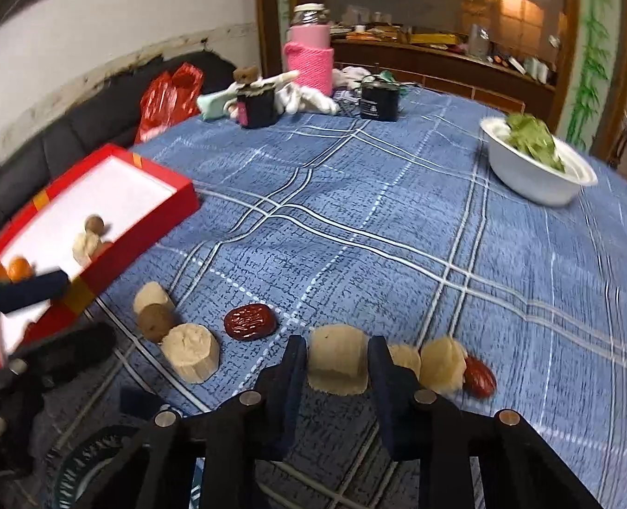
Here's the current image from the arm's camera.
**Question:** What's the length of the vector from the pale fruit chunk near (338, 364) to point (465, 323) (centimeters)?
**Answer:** 8.7 centimeters

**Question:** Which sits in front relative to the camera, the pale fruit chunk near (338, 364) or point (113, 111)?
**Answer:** the pale fruit chunk near (338, 364)

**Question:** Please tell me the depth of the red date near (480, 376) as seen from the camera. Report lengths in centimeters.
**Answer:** 11.0 centimeters

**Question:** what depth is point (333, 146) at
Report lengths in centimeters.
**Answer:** 30.2 centimeters

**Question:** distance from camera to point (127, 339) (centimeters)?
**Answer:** 14.9 centimeters

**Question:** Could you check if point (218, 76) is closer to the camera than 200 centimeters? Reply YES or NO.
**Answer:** YES

